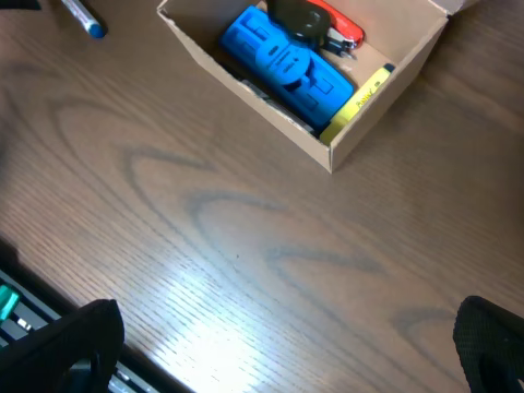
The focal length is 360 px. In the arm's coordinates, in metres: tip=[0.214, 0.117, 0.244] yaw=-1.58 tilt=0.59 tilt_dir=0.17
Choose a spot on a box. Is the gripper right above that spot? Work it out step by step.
Box: pixel (403, 23)
Where the gripper would land: (317, 271)
Error right in the image: about 0.080 m
Error up in the image: about 0.218 m
Image right, in the arm's axes = (cos(yaw), sin(yaw)) = (cos(-1.58), sin(-1.58)) = (-0.009, -1.000)
Image up, in the arm's axes = (-sin(yaw), cos(yaw)) = (1.000, -0.009)
Move = error right * image right + error up * image up = 0.080 * (-0.009, -1.000) + 0.218 * (1.000, -0.009) = (0.217, -0.082) m
Goal = tip + move = (0.214, 0.117) + (0.217, -0.082) = (0.431, 0.035) m
Length of the move = sqrt(0.217^2 + (-0.082)^2) = 0.232 m
Lined up (within 0.02 m)? 0.232 >= 0.02, so no
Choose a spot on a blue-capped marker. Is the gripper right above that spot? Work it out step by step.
Blue-capped marker: pixel (90, 25)
Where the gripper would land: (317, 271)
Error right in the image: about -0.250 m
Error up in the image: about 0.269 m
Image right, in the arm's axes = (cos(yaw), sin(yaw)) = (cos(-1.58), sin(-1.58)) = (-0.009, -1.000)
Image up, in the arm's axes = (-sin(yaw), cos(yaw)) = (1.000, -0.009)
Move = error right * image right + error up * image up = -0.250 * (-0.009, -1.000) + 0.269 * (1.000, -0.009) = (0.271, 0.248) m
Goal = tip + move = (0.214, 0.117) + (0.271, 0.248) = (0.485, 0.365) m
Length of the move = sqrt(0.271^2 + 0.248^2) = 0.367 m
Lined up (within 0.02 m)? 0.367 >= 0.02, so no
